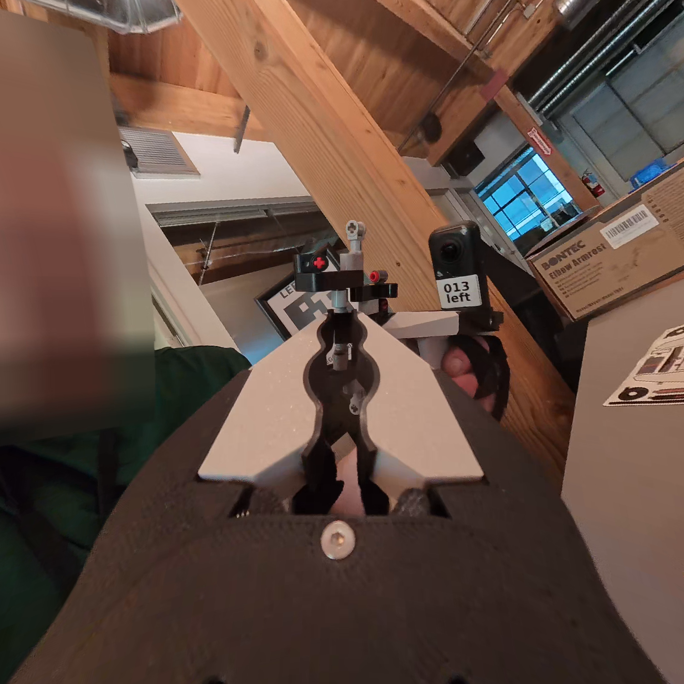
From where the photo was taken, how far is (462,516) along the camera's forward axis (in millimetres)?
57

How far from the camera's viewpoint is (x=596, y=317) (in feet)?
1.719

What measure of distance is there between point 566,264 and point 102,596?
2.218 feet

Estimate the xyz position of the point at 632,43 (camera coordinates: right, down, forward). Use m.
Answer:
(4.544, -4.667, 4.494)

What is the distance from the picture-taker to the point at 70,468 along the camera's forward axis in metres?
0.271

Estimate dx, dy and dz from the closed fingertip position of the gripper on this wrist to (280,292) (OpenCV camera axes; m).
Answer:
(-0.162, -0.116, 0.606)

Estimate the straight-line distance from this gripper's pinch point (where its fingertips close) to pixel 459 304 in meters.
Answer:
0.176

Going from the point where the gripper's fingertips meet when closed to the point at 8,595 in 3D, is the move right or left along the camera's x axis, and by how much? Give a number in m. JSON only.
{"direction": "left", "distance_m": 0.238}

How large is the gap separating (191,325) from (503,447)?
1.786 m

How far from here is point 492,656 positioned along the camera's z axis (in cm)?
3.8

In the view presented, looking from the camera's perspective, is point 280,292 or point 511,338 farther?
point 280,292

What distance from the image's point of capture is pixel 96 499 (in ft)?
0.871

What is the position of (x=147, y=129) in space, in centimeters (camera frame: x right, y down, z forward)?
(-133.1, -145.8, 196.6)

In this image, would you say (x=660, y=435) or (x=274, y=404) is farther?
(x=660, y=435)

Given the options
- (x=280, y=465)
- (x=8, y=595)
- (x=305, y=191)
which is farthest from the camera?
(x=305, y=191)

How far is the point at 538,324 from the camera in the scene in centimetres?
84.1

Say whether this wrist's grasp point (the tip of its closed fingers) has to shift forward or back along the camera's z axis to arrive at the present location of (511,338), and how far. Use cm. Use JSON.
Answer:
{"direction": "forward", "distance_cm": 46.3}

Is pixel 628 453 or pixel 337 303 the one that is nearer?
pixel 337 303

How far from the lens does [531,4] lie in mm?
3502

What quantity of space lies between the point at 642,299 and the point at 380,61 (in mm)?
4020

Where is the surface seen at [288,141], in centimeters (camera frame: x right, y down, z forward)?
(-13.4, -49.9, 71.6)

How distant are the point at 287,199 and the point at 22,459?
2.660m

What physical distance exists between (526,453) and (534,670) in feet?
0.131

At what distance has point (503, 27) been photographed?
12.287 ft

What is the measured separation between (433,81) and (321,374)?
5.371 meters

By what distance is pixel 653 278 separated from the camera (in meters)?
0.472

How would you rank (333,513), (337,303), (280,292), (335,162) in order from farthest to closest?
(280,292) > (335,162) > (333,513) > (337,303)
